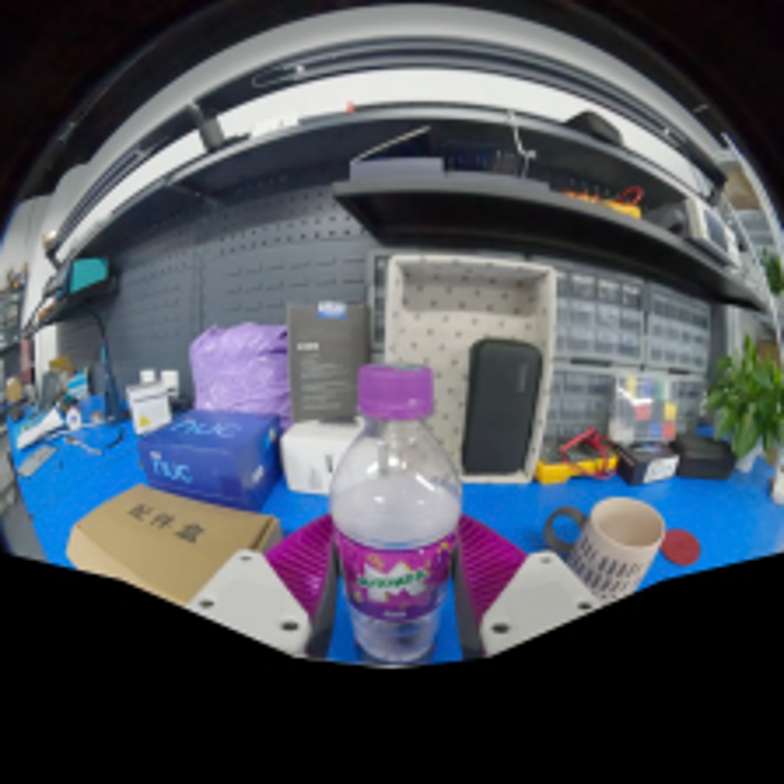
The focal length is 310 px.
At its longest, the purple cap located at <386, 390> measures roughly 1.1 inches.
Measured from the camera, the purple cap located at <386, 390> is 4.3 inches away.
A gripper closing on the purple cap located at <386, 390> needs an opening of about 0.7 inches.
